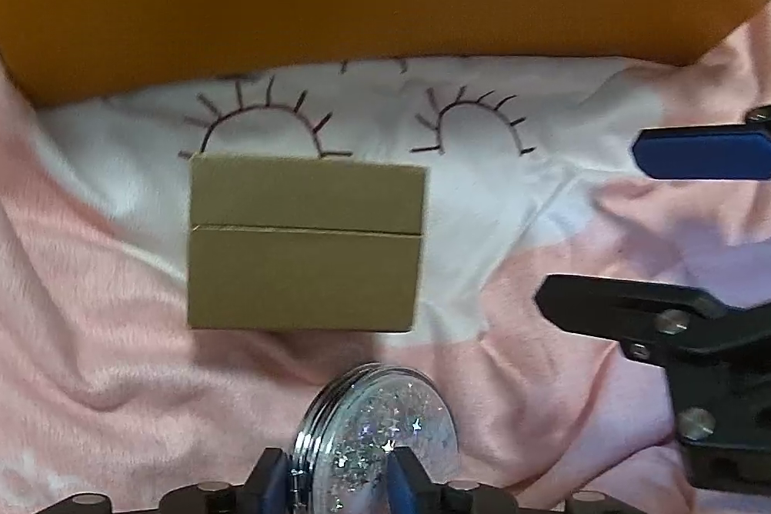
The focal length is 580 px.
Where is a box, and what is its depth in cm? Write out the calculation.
Position in the image: (294, 244)
Endpoints: (189, 240), (420, 249)
Apparent span = sqrt((420 - 189)**2 + (249 - 240)**2) = 231 px
Actual span ~ 6.9 cm
Depth = focal length * actual span / apparent span = 580 * 6.9 / 231 = 17.3 cm
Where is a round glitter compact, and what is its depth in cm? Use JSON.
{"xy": [375, 411], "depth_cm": 14.4}
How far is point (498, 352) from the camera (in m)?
0.214
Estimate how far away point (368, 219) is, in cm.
16.6
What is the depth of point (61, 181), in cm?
16.0
